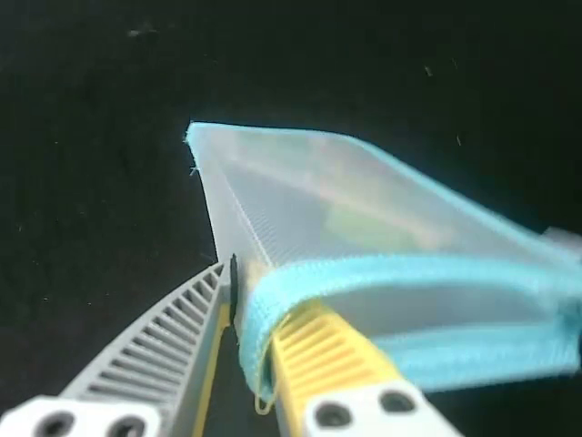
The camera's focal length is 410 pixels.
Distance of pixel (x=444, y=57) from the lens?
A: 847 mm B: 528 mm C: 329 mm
C
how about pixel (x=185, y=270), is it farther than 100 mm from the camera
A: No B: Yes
B
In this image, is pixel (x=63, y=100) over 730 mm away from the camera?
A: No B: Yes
A
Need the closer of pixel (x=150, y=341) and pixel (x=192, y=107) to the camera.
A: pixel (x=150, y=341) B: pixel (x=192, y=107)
A
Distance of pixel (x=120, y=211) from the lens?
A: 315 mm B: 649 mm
A
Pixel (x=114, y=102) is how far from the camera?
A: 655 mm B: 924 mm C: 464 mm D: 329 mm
D
